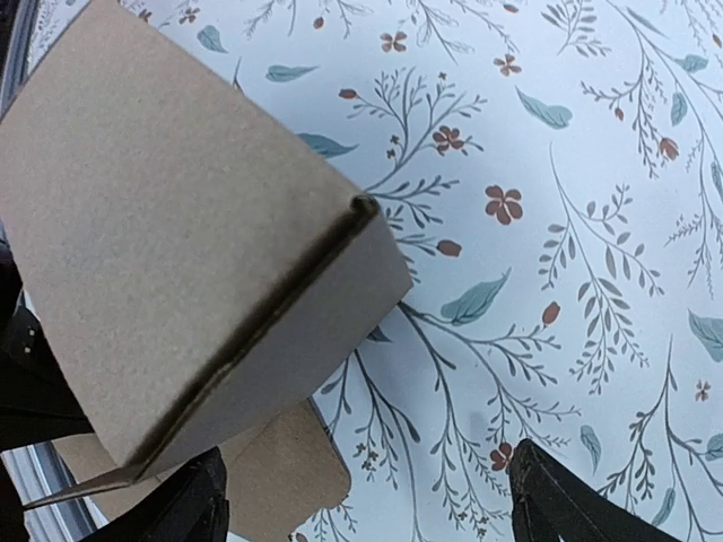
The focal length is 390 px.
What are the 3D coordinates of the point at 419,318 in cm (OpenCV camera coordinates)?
(2.2, 2.0, 15.0)

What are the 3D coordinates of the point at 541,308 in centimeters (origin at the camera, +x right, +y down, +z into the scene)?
(7.1, 1.6, 14.2)

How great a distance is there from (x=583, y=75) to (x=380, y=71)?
0.321ft

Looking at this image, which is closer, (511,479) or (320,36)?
(511,479)

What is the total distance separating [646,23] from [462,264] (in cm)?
17.8

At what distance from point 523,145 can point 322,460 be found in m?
0.159

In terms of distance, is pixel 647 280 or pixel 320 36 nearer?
pixel 647 280

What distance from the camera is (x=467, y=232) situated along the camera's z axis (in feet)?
0.491

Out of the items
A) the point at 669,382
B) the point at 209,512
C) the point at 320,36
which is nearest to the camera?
the point at 209,512

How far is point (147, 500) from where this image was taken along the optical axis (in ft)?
0.203

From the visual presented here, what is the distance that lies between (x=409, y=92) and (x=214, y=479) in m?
0.163

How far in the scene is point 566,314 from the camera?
0.460 feet

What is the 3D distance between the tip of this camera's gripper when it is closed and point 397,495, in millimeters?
68

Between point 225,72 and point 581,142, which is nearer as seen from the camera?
point 581,142

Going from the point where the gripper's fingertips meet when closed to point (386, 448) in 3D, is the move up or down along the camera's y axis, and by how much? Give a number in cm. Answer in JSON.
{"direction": "down", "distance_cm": 2.1}

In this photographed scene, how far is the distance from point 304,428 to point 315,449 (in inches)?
0.42

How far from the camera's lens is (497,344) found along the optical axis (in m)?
0.144

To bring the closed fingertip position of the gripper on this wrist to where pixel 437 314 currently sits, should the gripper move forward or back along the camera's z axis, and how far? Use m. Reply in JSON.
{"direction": "forward", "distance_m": 0.055}

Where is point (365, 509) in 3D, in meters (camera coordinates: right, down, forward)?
(0.001, 0.105, 0.146)

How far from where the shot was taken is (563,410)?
0.137 m

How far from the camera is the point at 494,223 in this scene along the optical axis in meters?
0.148

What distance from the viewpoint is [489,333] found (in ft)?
0.475

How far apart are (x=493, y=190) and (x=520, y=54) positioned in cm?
7.2

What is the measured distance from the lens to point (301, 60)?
0.554 ft

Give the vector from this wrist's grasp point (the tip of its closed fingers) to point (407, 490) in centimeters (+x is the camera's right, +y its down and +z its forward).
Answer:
(1.7, 4.1, 5.1)

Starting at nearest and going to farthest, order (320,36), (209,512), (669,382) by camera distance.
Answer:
(209,512), (669,382), (320,36)

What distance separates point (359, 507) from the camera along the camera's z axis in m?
0.146
